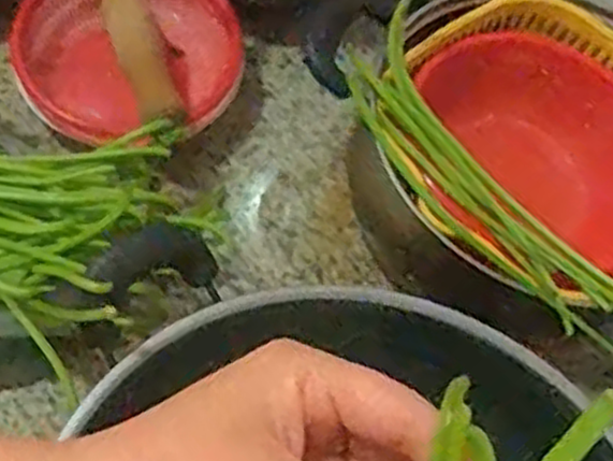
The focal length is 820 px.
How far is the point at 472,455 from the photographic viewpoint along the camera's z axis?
0.24 meters

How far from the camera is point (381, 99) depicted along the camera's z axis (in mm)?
538

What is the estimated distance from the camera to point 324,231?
63.7 cm

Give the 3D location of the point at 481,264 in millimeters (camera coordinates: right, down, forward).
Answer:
(98, 19, 507)

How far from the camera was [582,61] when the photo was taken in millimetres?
616

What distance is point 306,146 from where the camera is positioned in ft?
2.20

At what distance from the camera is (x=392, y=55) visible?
55.5 centimetres

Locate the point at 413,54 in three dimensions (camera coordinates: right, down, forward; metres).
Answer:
(0.070, -0.120, 0.576)

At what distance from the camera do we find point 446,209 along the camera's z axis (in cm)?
51.9

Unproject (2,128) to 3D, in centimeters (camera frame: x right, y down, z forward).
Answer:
(-24.5, -8.2, 62.9)

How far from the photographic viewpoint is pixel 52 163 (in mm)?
535

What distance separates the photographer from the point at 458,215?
0.52 metres
